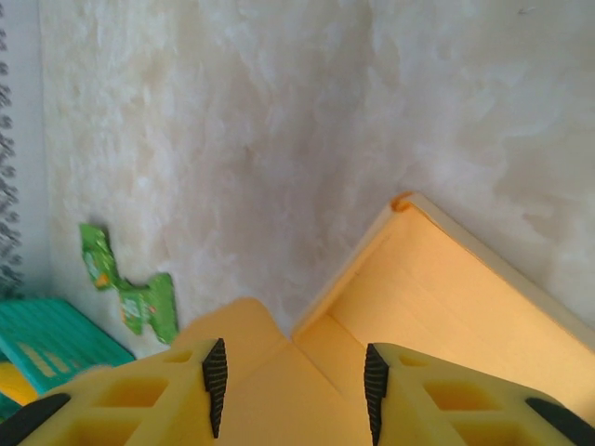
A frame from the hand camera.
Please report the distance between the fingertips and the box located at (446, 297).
It's 139 mm.
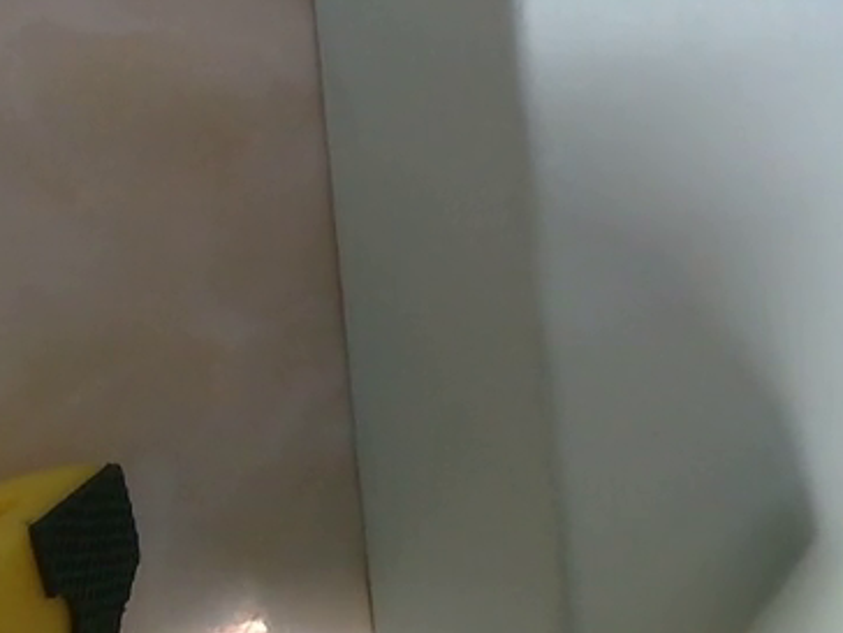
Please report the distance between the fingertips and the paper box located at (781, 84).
It's 54 mm.
